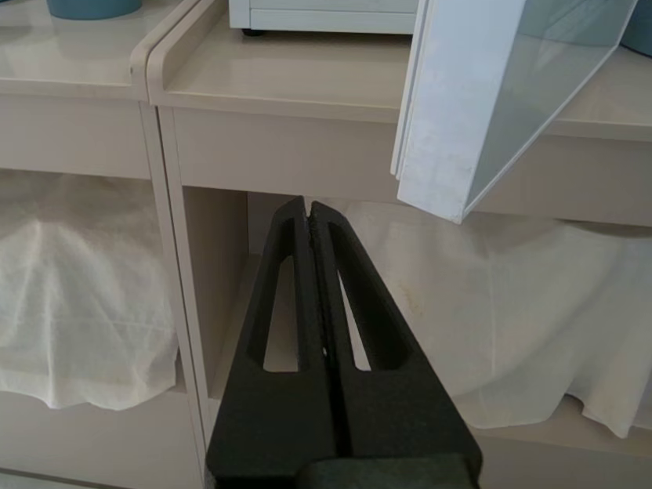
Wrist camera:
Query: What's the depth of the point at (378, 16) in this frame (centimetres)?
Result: In this image, the depth of the point at (378, 16) is roughly 54.3 cm.
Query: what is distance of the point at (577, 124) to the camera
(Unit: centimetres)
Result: In this image, the depth of the point at (577, 124) is roughly 45.4 cm.
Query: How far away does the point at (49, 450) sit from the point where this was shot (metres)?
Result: Relative to the camera, the point at (49, 450) sits at a depth of 0.931 m.
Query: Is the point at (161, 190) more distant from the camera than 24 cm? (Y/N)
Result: Y
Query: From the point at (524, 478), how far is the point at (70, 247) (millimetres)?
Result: The straight-line distance between the point at (524, 478) and the point at (70, 247) is 782 mm.
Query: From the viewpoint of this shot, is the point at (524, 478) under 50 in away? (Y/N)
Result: Y
